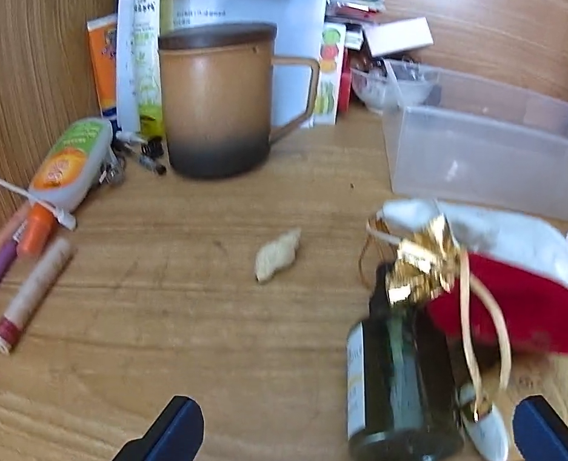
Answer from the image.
How much farther into the scene does the point at 284,188 lie than the point at 416,300? (in centimetres) 15.2 cm
Is it the case that the point at 431,114 lies farther from the camera than the point at 48,361? Return a boolean. true
What distance separates the point at 48,411 from the camera? (in centimetres) 13.9 cm
I want to know how far the point at 443,31 is from the camera. (in centimetres) 40.8 cm
How far is the point at 48,361 away from the point at 443,31? (in centimetres) 52.2 cm
distance from camera to the point at 298,404? (in centimetres) 14.4 cm
The point at 431,114 is how far from the point at 284,188? (in centimetres) 11.9 cm
